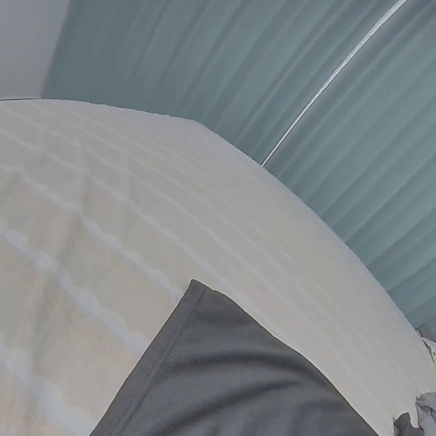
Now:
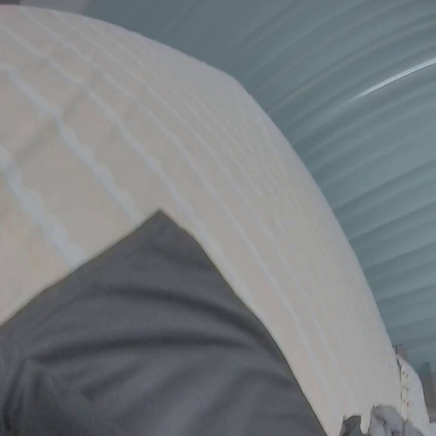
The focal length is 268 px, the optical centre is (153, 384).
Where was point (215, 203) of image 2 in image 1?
[230, 255]
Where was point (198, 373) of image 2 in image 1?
[265, 421]
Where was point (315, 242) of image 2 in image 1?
[320, 259]
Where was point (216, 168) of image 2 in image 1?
[220, 220]
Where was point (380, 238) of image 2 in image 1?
[374, 230]
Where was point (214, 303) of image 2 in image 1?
[260, 351]
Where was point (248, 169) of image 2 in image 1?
[244, 210]
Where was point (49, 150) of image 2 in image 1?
[85, 246]
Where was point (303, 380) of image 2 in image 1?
[349, 397]
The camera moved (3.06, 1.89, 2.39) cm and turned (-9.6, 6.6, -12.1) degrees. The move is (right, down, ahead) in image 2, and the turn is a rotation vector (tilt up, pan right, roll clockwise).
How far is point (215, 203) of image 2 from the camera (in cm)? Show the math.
Same point in image 1: (230, 255)
Lens distortion: too large to triangulate
Depth ≈ 28.5 cm
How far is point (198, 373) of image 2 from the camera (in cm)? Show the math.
Same point in image 1: (265, 421)
Lens distortion: too large to triangulate
Depth ≈ 20.7 cm
